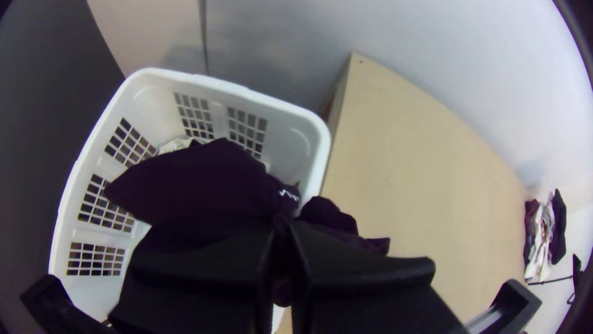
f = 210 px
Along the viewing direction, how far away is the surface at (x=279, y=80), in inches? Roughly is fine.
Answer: ~24 inches
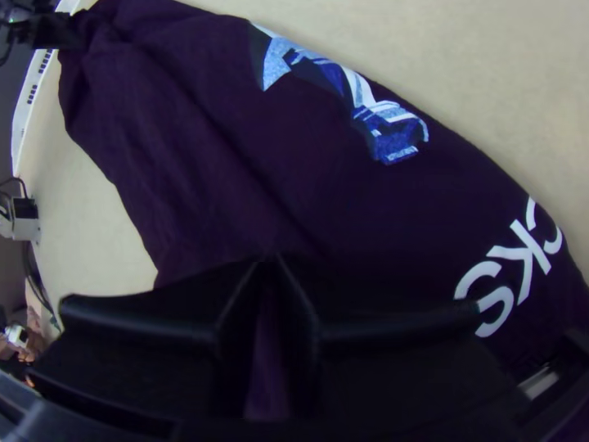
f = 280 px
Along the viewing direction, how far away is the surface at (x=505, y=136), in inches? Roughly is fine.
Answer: ~4 inches
